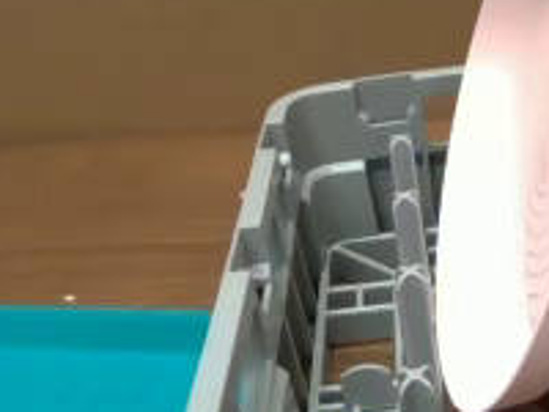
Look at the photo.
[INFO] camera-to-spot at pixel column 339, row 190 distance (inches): 17.7
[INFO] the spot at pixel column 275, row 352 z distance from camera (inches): 12.6
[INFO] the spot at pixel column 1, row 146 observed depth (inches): 29.2
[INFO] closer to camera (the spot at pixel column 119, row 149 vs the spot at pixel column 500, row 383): spot at pixel column 500, row 383
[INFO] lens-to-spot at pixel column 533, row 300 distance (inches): 11.4
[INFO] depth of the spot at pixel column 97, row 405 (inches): 16.5
